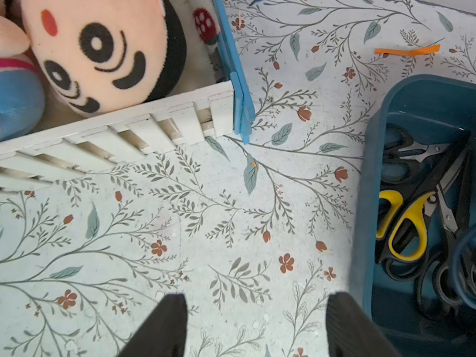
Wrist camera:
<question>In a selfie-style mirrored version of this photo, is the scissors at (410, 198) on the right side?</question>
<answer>No.</answer>
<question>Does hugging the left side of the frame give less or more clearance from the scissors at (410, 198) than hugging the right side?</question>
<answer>More.</answer>
